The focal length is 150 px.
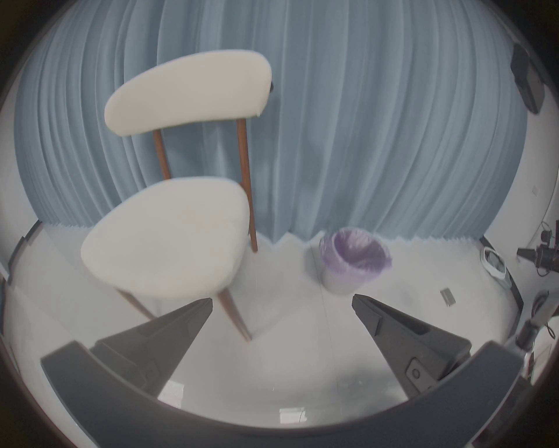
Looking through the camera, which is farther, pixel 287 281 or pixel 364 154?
pixel 287 281

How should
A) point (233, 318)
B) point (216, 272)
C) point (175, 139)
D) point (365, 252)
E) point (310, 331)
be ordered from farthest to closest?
point (365, 252) > point (310, 331) > point (175, 139) > point (233, 318) > point (216, 272)

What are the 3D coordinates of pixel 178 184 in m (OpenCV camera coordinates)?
(-0.300, -0.119, 0.386)

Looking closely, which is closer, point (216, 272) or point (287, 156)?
point (216, 272)

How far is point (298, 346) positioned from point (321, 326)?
0.383 ft

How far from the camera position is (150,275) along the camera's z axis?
16.9 centimetres

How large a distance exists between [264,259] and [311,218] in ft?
1.018

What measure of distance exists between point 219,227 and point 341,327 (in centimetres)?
59.3

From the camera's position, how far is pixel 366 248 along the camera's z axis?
0.580 metres

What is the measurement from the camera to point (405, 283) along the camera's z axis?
0.629 meters

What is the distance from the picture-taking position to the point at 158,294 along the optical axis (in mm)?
162

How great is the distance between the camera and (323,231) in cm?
92.1

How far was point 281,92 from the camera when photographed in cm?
35.0

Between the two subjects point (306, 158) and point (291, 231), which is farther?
point (291, 231)

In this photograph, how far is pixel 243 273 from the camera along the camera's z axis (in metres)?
0.684

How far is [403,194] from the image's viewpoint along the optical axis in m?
0.676

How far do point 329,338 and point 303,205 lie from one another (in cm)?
58.7

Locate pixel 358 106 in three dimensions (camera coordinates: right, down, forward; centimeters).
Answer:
(30.4, -45.4, 44.3)

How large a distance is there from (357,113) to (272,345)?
938 mm

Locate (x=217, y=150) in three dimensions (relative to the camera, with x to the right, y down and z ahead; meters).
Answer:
(-0.214, -0.252, 0.463)

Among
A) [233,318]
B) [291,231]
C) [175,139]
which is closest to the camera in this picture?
[233,318]

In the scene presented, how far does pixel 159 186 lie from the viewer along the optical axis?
0.373m

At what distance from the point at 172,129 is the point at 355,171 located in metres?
0.737
